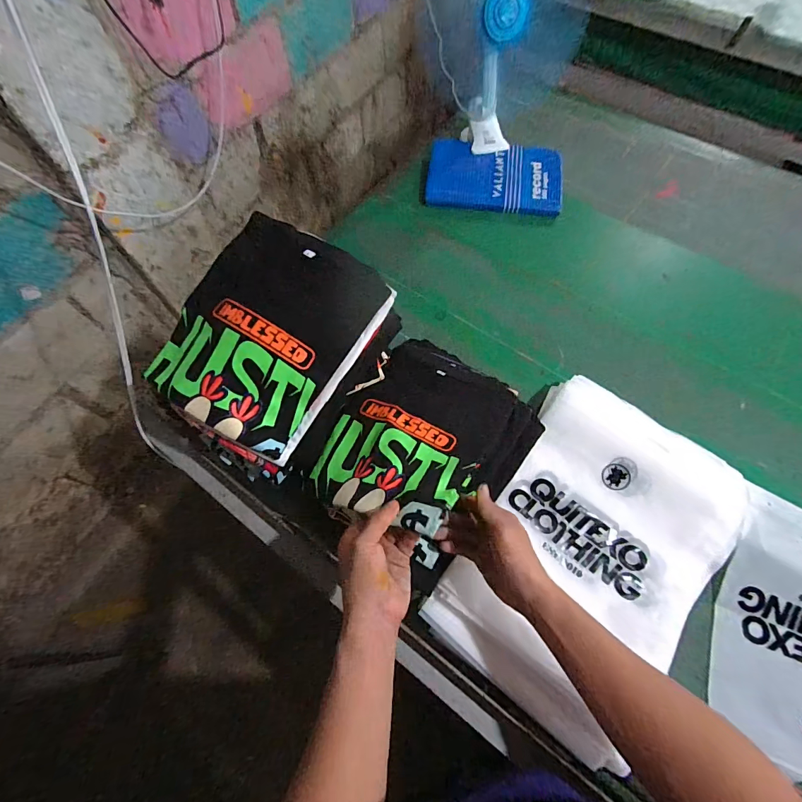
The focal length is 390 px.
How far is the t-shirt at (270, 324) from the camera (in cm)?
50.0
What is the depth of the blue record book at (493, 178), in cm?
84.8
